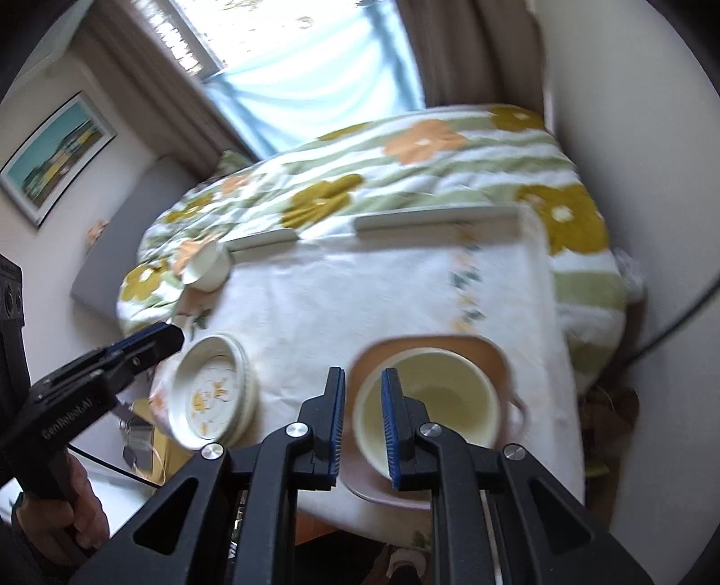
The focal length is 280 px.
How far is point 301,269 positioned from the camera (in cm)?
43.1

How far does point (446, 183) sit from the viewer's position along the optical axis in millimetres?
689

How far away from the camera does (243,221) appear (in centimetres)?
98.9

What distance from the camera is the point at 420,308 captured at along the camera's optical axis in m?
0.320

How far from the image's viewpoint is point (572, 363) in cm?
41.6

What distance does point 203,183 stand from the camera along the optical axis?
4.711ft

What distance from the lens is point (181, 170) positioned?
53.85 inches

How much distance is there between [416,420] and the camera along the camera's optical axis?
0.277 feet

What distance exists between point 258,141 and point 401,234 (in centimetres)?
156.0

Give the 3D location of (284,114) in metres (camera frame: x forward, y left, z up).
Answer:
(1.250, 0.437, 1.093)

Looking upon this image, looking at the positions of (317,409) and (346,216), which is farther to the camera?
(346,216)

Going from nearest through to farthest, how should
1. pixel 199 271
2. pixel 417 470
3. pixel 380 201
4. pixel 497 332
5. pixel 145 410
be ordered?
pixel 417 470 → pixel 497 332 → pixel 199 271 → pixel 380 201 → pixel 145 410

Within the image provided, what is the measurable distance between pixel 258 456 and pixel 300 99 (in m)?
1.630

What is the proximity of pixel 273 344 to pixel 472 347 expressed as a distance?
268 millimetres

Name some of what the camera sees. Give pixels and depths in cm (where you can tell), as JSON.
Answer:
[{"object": "cream bowl", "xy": [432, 405]}, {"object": "flowered quilt", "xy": [405, 179], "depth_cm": 73.6}, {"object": "brown handled tray", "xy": [486, 348], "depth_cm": 21.0}, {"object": "small white cup", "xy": [207, 267]}]

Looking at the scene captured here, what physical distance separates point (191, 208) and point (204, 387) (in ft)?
4.146

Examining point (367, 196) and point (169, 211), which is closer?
point (367, 196)

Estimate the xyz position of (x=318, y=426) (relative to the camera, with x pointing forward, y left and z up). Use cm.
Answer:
(8.0, 1.3, -3.7)
